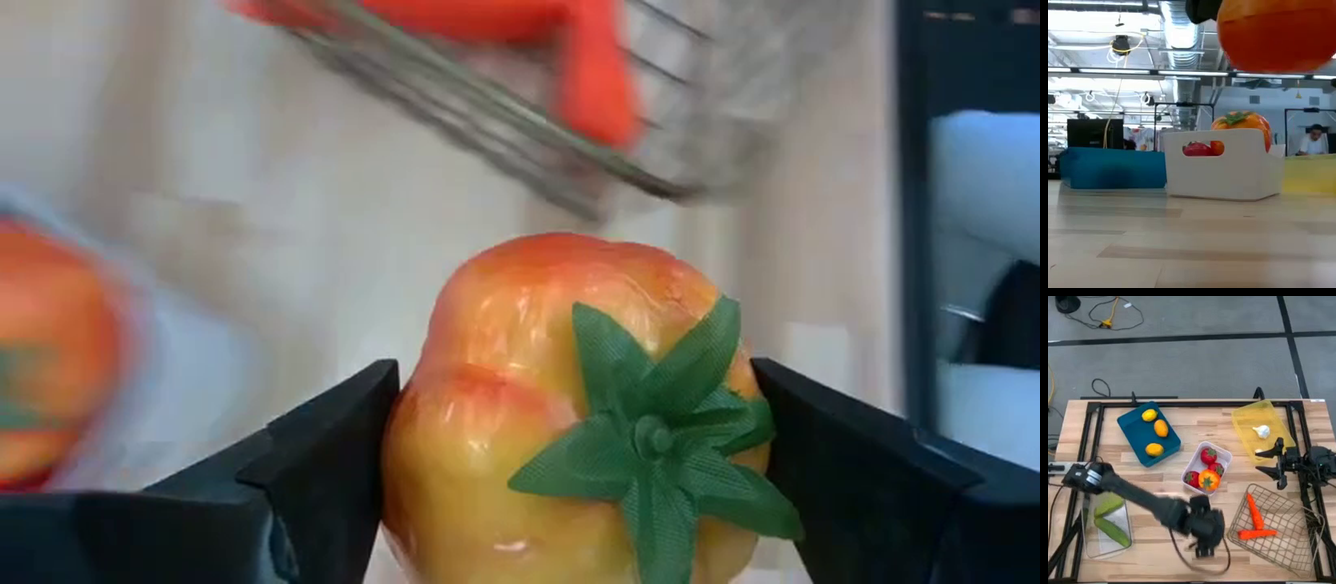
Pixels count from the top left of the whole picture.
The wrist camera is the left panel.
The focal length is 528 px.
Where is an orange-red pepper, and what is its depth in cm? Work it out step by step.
Location: (567, 412)
Edge pixels: (395, 407), (769, 407)
Size in pixels = 769 − 395 = 374 px
Actual size ≈ 6.4 cm
Distance from the camera = focal length × actual size / size in pixels = 528 × 6.4 / 374 = 9.0 cm
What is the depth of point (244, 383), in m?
0.233
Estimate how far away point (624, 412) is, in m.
0.083
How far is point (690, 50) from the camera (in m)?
0.262
